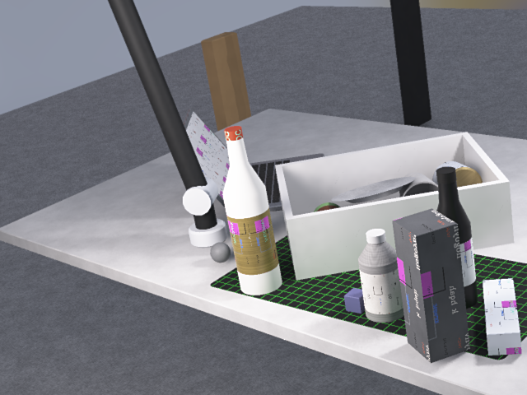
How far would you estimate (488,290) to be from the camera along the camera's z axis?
155.4 cm

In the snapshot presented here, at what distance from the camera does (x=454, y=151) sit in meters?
2.02

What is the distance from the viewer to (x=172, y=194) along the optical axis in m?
2.31

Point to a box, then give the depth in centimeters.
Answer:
(431, 284), 141.2 centimeters

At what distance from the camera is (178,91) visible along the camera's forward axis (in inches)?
235.26

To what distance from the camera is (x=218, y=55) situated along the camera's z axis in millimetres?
3529

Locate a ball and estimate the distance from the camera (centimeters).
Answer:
[220,252], 188.6 centimeters

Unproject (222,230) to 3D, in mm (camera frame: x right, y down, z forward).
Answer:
(-82, 67, 1990)

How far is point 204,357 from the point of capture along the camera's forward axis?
9.641ft

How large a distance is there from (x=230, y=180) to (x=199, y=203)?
0.27 m

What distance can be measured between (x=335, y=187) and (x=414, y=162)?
0.557 feet

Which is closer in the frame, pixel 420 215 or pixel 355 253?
pixel 420 215

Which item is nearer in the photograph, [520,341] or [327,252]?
[520,341]

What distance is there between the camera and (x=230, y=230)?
1.73 meters

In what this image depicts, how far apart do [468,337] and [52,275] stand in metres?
2.49

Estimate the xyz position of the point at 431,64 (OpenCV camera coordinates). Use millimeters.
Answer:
(959, -757, 5601)

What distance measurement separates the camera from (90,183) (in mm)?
4620

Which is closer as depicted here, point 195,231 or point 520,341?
point 520,341

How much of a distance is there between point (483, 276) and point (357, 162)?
0.43 meters
